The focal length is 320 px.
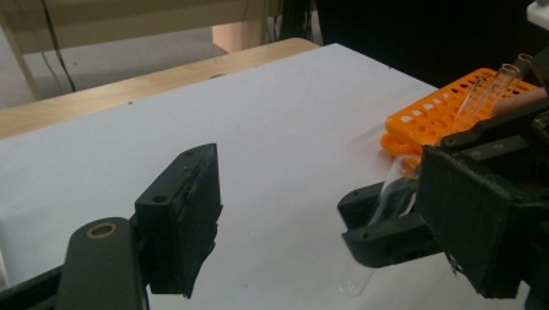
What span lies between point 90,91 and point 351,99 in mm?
368

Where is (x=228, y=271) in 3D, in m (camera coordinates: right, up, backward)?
(-0.034, -0.086, -0.232)

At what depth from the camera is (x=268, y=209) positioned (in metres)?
0.281

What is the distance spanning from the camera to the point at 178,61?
2038 mm

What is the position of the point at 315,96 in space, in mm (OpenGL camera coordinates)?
(58, 83, -443)

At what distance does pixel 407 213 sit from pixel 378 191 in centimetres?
2.0

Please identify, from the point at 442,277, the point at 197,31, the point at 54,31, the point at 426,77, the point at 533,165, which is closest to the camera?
the point at 533,165

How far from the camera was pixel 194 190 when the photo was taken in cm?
8.0

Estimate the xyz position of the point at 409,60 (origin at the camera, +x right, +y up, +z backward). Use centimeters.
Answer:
(47.4, 33.4, -109.0)

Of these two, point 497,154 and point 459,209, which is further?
point 497,154

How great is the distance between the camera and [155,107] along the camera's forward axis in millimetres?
395

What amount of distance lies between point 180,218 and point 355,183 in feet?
0.858

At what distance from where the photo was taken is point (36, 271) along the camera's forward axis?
0.734ft

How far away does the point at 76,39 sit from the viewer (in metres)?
1.309

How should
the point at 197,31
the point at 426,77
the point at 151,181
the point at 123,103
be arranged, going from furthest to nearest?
the point at 197,31 > the point at 426,77 > the point at 123,103 > the point at 151,181

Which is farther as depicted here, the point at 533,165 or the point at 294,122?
the point at 294,122

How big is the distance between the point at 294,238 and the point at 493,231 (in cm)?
19.9

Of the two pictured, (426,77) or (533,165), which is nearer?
(533,165)

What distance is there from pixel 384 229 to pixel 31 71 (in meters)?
1.623

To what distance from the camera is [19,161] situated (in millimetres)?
308

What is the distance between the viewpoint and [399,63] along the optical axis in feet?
3.715

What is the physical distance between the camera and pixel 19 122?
1.270ft

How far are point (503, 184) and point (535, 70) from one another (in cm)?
8.5
